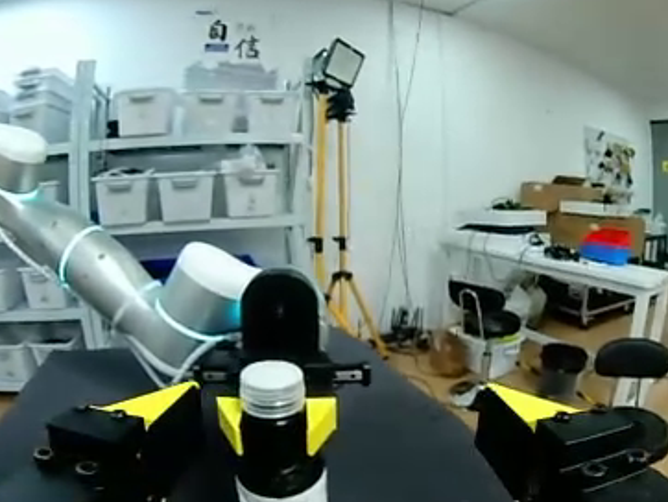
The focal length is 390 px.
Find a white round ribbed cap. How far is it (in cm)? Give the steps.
Location: (272, 392)
Edge pixels: (240, 389), (305, 389)
Apparent size = 305 - 240 = 65 px
True size: about 3.9 cm
Depth = focal length * true size / apparent size = 390 * 3.9 / 65 = 23.4 cm
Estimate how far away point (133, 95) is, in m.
1.495
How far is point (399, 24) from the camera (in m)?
2.384
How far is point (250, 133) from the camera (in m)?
1.792
